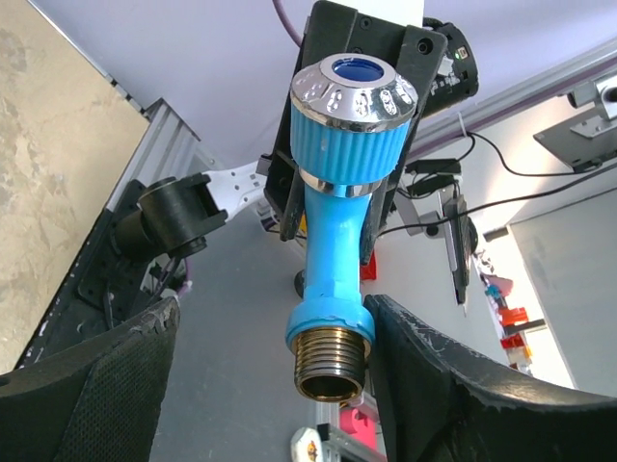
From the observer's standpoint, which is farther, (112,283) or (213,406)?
(213,406)

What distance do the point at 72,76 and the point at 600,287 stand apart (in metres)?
2.775

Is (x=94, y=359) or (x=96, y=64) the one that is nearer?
(x=94, y=359)

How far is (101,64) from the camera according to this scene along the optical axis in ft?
2.136

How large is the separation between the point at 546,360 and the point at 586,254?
70.3cm

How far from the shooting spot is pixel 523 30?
1.987ft

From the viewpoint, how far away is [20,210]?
1.407ft

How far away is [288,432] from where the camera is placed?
67.3cm

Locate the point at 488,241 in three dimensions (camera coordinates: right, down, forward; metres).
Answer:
(1.285, 0.073, 2.983)

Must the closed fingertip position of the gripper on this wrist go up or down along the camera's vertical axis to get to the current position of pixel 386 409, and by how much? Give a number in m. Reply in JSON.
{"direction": "down", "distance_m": 0.025}

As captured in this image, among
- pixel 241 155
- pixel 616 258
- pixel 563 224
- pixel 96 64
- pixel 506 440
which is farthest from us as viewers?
pixel 563 224

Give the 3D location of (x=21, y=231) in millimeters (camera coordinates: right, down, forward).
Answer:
(-298, 0, 421)

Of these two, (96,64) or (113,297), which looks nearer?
(113,297)

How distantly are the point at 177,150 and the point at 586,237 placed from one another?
2728 millimetres

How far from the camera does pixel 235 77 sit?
0.674m

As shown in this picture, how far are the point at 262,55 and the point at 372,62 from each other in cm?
57.4

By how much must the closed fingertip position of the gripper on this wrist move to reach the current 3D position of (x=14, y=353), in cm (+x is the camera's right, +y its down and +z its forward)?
(-26.1, 8.7, 22.5)

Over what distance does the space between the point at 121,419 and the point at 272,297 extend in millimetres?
697

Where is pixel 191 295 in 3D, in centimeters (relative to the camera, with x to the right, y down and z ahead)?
(-17.0, 9.3, 59.5)

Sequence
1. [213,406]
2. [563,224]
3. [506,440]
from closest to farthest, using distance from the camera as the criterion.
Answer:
[506,440]
[213,406]
[563,224]

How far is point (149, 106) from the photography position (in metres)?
0.702

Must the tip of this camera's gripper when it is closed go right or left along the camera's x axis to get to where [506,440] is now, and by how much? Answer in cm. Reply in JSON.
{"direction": "right", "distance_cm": 3.6}

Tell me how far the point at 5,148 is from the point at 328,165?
46.1cm

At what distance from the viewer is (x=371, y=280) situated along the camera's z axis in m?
2.887

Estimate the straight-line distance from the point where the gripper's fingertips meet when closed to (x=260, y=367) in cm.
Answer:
56.3

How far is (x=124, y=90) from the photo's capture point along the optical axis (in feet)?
2.195

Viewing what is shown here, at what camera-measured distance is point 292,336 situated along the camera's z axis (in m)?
0.122
